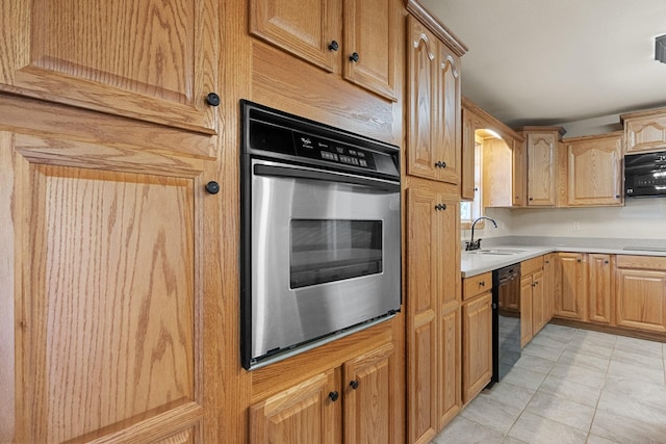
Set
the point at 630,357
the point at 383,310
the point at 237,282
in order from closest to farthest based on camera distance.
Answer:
the point at 237,282 < the point at 383,310 < the point at 630,357

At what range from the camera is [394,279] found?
1.38 m

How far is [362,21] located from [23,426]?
1.42m

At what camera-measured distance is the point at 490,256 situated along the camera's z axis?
2.89 metres

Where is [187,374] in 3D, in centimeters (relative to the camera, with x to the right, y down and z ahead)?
(-33, 35, 77)

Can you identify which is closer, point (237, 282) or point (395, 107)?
point (237, 282)

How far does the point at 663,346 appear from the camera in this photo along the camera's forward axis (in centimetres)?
325

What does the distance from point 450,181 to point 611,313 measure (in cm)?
312

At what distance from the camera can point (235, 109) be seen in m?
0.86

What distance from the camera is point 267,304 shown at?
0.90 metres

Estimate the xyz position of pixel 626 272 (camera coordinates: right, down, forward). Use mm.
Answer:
(3014, 523, 3461)

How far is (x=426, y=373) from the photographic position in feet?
5.31

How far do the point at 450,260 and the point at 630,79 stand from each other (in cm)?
267

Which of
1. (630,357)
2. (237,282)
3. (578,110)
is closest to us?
(237,282)

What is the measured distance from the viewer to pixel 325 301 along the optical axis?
41.9 inches

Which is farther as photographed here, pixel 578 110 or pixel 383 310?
pixel 578 110

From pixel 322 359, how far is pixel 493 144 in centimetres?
357

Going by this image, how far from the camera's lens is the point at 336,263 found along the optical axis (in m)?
1.13

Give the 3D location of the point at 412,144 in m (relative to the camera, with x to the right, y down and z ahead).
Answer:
(0.35, -0.35, 1.50)

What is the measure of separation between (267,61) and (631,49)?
2868mm

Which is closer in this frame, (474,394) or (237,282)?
(237,282)

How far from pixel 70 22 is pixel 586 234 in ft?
16.6

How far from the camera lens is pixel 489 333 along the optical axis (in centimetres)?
229
